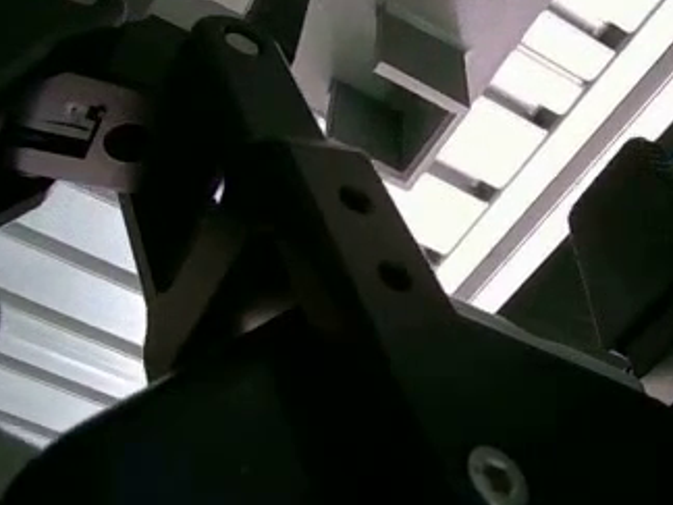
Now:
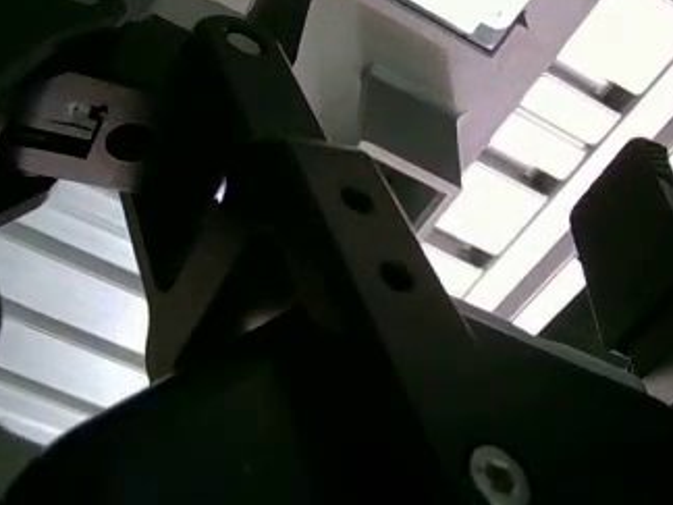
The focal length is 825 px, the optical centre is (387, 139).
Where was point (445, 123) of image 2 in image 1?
[454, 57]
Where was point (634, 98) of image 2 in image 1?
[627, 36]
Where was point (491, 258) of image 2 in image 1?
[495, 192]
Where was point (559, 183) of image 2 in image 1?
[558, 118]
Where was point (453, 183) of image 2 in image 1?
[462, 104]
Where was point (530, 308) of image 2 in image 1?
[530, 243]
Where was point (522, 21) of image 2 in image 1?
out of view
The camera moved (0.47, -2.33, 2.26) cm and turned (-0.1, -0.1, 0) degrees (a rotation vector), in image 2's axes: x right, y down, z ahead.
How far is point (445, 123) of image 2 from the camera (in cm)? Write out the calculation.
Match in image 1: (454, 57)
Lens distortion: small
Without the rotation = (454, 57) rotated by (0.1, 0.1, 0) degrees = (455, 56)
Disparity in y = 56 - 123 = -67 px
Pixels from centre = 56 - 139 = -83 px
Depth = (focal length * move down - pixels from centre * move ahead) / disparity = (825 * (-2.33) - (-83) * 2.26) / (-67) = (-1922.25 - (-187.58)) / (-67) = -1734.67 / (-67) = 25.9 cm
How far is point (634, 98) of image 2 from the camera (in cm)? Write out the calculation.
Match in image 1: (627, 36)
Lens distortion: small
Without the rotation = (627, 36) rotated by (0.1, 0.1, 0) degrees = (629, 34)
Disparity in y = 34 - 98 = -64 px
Pixels from centre = 34 - 139 = -105 px
Depth = (focal length * move down - pixels from centre * move ahead) / disparity = (825 * (-2.33) - (-105) * 2.26) / (-64) = (-1922.25 - (-237.3)) / (-64) = -1684.95 / (-64) = 26.3 cm
